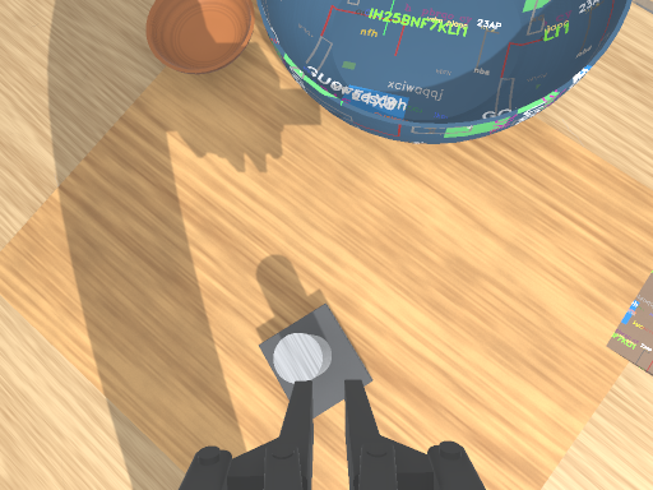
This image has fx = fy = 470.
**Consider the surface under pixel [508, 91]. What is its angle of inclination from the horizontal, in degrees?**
40

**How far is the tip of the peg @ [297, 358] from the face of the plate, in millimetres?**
63

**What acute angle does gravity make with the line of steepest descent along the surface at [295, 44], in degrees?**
34

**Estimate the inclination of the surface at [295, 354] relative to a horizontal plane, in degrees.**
0

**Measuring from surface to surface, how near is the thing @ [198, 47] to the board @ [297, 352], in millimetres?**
202

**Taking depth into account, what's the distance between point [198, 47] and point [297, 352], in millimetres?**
277

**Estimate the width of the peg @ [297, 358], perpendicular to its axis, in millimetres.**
27

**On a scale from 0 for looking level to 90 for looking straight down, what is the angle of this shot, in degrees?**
77

